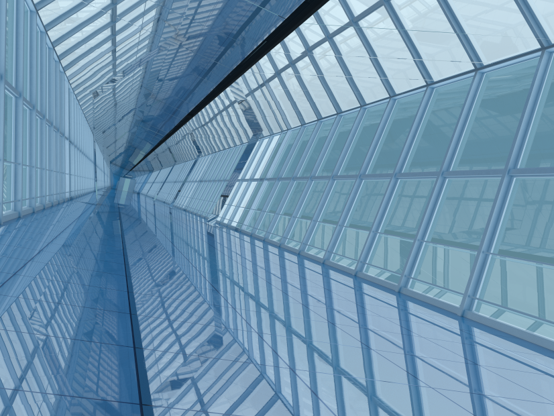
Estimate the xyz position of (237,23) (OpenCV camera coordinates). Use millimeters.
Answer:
(-642, -2838, 8698)

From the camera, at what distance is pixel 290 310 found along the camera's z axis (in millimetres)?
6575

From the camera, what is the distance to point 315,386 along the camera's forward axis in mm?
3876

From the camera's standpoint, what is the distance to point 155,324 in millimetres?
4641

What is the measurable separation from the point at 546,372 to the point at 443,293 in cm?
3362

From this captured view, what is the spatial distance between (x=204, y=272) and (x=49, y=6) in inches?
299

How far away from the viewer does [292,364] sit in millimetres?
4295

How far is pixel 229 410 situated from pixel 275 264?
8.76 m

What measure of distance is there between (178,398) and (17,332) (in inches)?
46.7

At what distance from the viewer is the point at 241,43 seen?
380 inches

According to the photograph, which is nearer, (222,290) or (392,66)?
(222,290)

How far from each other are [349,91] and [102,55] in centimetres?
680

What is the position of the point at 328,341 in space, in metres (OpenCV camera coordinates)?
(0.42, 1.04, 5.30)

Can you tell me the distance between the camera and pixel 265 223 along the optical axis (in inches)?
1476

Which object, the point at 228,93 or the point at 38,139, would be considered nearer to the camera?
the point at 228,93

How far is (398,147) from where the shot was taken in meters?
37.2

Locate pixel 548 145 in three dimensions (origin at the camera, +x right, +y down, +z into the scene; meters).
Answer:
(20.82, -4.62, 44.36)

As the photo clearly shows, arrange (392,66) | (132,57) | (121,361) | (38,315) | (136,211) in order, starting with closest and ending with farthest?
(121,361) → (38,315) → (392,66) → (132,57) → (136,211)

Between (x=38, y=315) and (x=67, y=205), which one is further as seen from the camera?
(x=67, y=205)

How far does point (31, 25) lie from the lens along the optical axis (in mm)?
12934

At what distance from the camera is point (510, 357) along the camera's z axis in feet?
20.9

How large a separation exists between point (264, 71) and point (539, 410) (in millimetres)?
8412

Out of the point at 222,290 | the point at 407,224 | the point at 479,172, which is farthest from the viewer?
the point at 407,224
